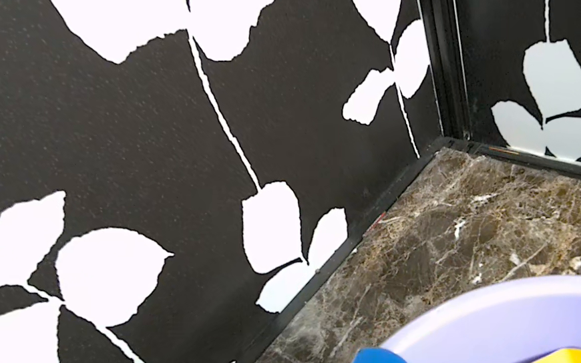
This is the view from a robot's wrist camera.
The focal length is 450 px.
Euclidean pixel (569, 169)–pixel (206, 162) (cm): 42.1
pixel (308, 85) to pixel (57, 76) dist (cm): 20.9
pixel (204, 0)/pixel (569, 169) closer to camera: pixel (204, 0)
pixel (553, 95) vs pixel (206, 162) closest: pixel (206, 162)
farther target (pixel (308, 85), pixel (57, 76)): pixel (308, 85)
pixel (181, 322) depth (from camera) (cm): 43.0
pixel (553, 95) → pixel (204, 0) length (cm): 39.2
